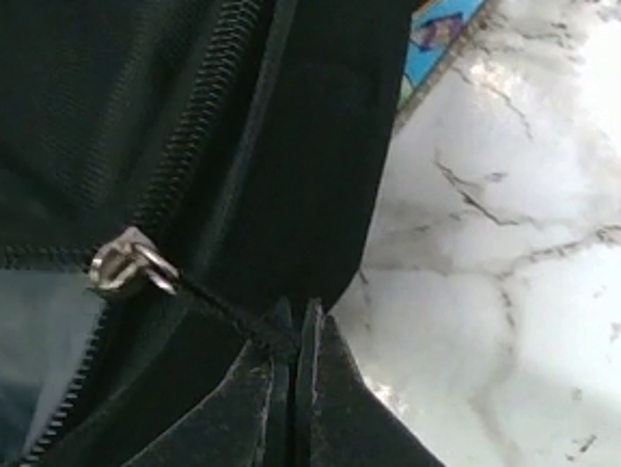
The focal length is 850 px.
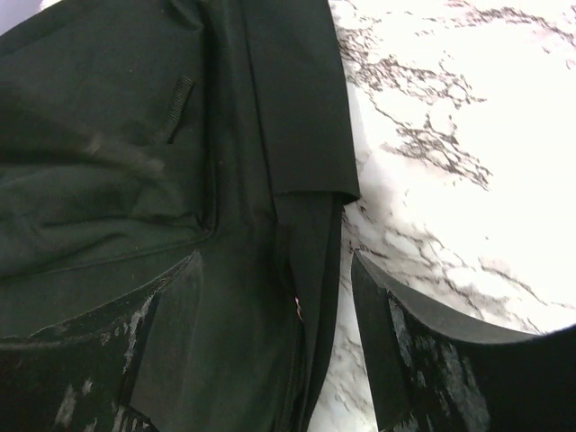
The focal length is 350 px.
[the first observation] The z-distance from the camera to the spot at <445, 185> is 9.5 in.
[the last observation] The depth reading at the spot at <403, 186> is 9.1 in.
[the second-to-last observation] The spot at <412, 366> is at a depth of 9.7 in.
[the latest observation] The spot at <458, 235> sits 8.4 in from the camera.
